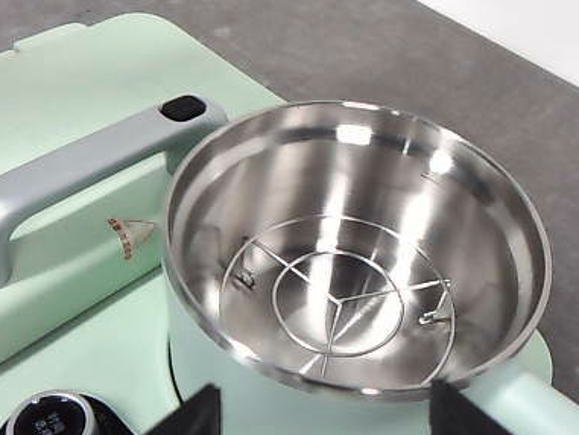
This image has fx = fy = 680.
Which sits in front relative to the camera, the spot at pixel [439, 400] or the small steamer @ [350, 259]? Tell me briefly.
The spot at pixel [439, 400].
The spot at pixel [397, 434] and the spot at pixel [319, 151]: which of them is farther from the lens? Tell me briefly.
The spot at pixel [319, 151] is farther.
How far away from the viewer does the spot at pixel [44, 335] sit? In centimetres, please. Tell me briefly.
About 32.1 cm.
